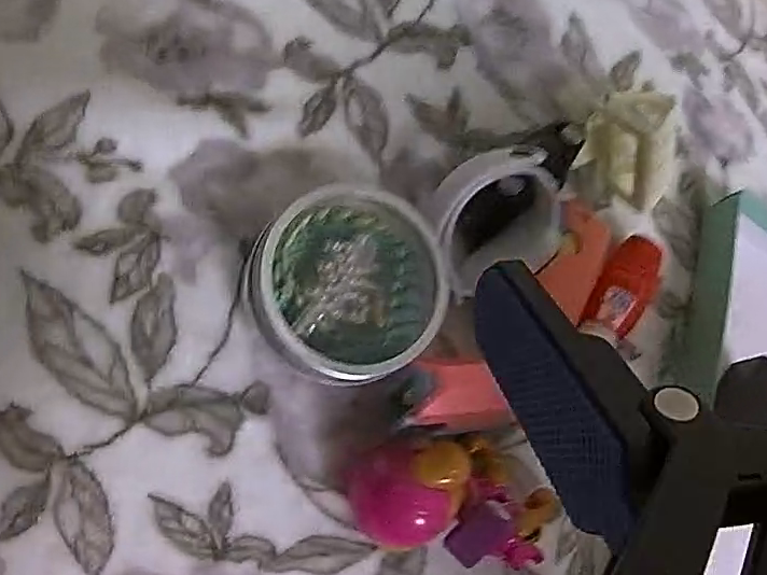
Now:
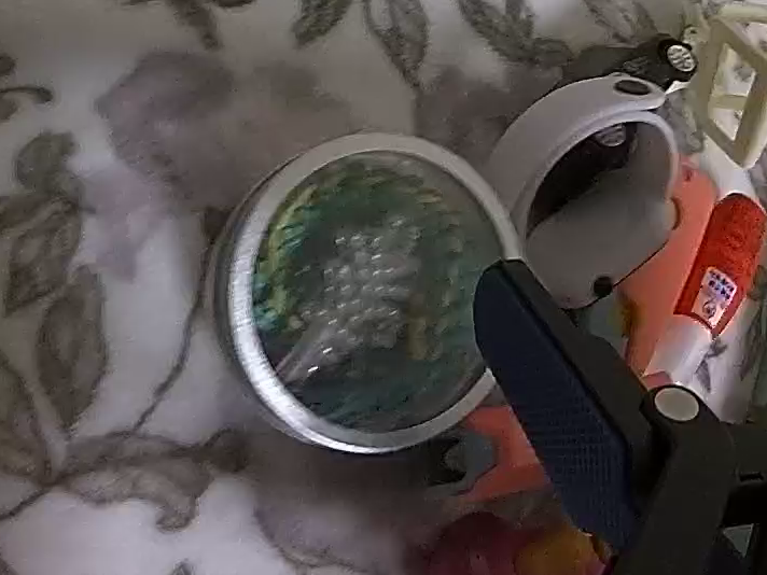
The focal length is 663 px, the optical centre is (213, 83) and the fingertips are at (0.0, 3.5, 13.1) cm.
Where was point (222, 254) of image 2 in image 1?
[254, 258]
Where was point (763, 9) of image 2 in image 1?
[649, 94]
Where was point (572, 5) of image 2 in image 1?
[497, 104]
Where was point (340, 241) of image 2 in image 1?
[326, 249]
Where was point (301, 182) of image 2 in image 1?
[299, 213]
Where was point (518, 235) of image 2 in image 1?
[445, 253]
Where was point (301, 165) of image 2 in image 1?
[301, 202]
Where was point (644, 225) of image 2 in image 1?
[538, 246]
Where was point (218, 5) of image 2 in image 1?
[248, 111]
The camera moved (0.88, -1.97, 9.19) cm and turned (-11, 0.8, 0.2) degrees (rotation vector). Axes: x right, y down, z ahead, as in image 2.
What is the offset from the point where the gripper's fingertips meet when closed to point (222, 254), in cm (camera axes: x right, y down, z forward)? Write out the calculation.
In image 1: (254, 258)
Lens distortion: small
With the camera's turn undone = (254, 258) rotated by (11, -0.8, -0.2) degrees = (244, 127)
Disparity in y = 127 - 254 = -127 px
Pixels from centre = 127 - 83 = 44 px
Depth = (focal length * move down - pixels from centre * move ahead) / disparity = (663 * (-1.97) - 44 * 9.19) / (-127) = (-1306.11 - 404.36) / (-127) = -1710.47 / (-127) = 13.5 cm
Right of the camera = (x - centre x) * depth / focal length = (222 - 213) * 13.5 / 663 = 0.2 cm
Down from the camera = (y - centre y) * depth / focal length = (254 - 83) * 13.5 / 663 = 3.5 cm
From the fingertips = (right, down, depth) - fingertips = (0.2, 3.5, 13.5) - (0.0, 3.5, 13.1) = (0.2, 0.0, 0.4) cm
If I closed now, would that point be between the fingertips? yes
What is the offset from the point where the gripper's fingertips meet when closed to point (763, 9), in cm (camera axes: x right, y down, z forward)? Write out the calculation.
In image 1: (649, 94)
Lens distortion: too large to triangulate
Depth by eye ~ 16.6 cm
Right of the camera ~ 18.6 cm
Down from the camera ~ -2.5 cm
From the fingertips = (right, down, depth) - fingertips = (18.6, -2.5, 16.6) - (0.0, 3.5, 13.1) = (18.6, -6.0, 3.5) cm
If I closed now, would that point be between the fingertips? no
